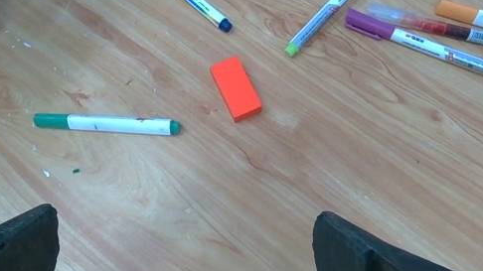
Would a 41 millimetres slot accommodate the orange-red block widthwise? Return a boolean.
True
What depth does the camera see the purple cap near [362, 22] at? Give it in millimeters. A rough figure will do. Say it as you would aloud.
Three hundred fifty-one millimetres.
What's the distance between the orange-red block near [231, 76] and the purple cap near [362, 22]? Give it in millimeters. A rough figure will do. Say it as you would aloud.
One hundred nineteen millimetres.
